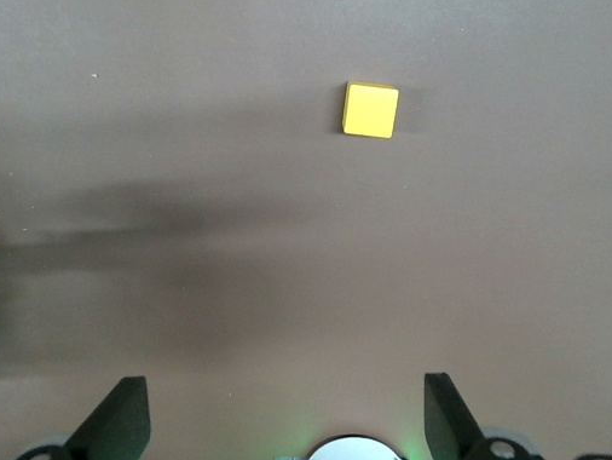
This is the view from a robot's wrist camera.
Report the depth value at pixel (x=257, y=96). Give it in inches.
20.1 in or so.
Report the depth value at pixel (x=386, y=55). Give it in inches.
19.2 in or so.
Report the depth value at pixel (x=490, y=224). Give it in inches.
21.9 in or so.
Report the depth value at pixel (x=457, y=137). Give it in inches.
20.4 in or so.
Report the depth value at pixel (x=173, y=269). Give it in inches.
23.5 in or so.
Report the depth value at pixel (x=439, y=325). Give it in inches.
24.2 in or so.
